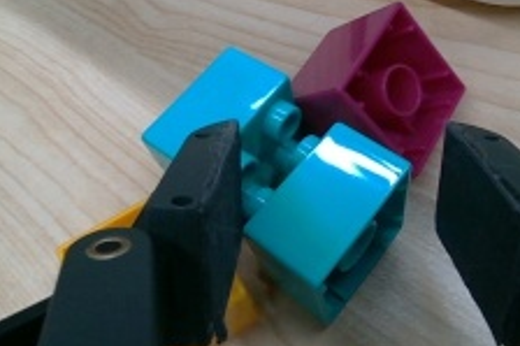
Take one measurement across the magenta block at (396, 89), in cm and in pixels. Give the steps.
Real span ≈ 4.0 cm
Edge pixels: (318, 48), (449, 117)
Span in the image = √((449 − 318)² + (117 − 48)²) = 148 px
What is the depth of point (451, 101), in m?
0.134
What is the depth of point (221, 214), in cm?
7.7
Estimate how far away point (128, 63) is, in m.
0.168
